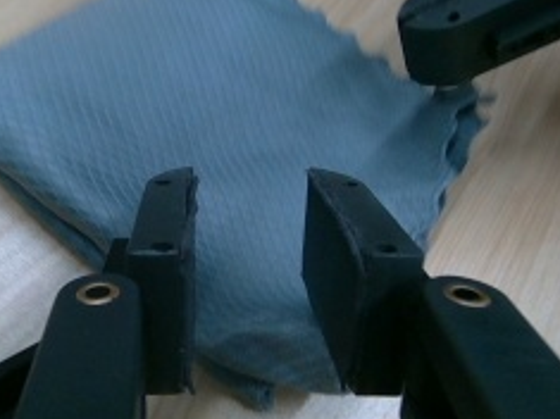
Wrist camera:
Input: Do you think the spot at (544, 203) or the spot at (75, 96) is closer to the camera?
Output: the spot at (75, 96)
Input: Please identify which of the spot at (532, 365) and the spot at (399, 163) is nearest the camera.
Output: the spot at (532, 365)
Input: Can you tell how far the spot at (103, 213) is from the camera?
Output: about 0.108 m
